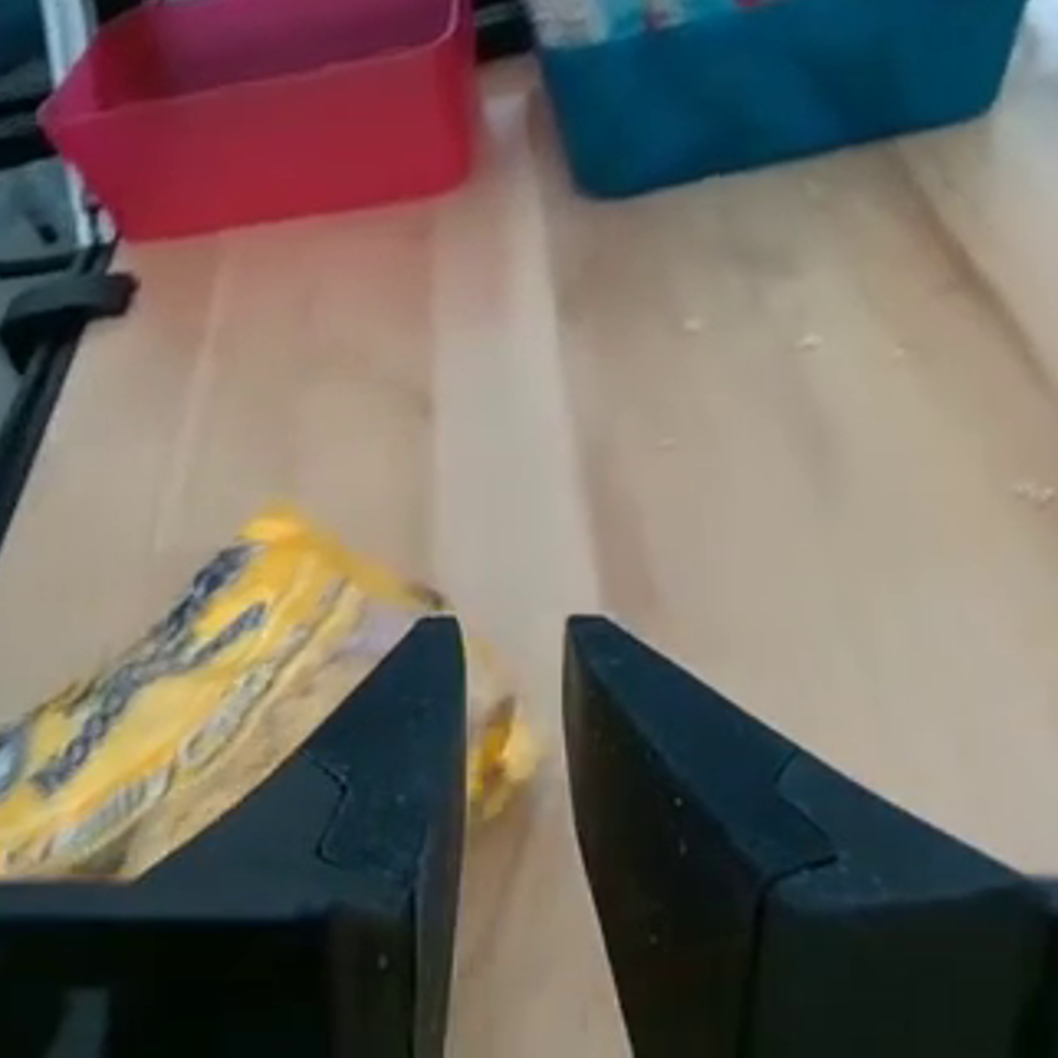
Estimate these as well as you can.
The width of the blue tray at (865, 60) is 2.3 inches.
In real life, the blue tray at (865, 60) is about 6.9 inches long.
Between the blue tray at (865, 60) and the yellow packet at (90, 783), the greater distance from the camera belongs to the blue tray.
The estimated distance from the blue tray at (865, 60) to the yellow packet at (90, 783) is 14.6 inches.
